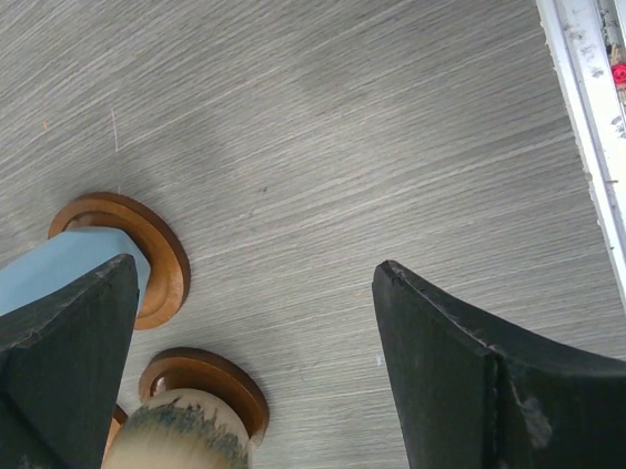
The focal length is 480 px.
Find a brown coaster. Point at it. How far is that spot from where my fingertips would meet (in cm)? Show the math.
Where the fingertips would meet: at (254, 267), depth ≈ 14.9 cm
Brown coaster: at (185, 368), depth ≈ 36.4 cm
Ahead = object depth − fingertip depth = 36.4 − 14.9 = 21.5 cm
Right of the fingertips ≈ -5.6 cm
Down from the fingertips ≈ 10.3 cm
Straight-line distance = √(ahead² + right² + down²) = √(21.5² + (-5.6)² + 10.3²) = 24.5 cm
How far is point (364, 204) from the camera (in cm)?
27.5
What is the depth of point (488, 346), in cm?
7.9
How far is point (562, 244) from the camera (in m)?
0.251
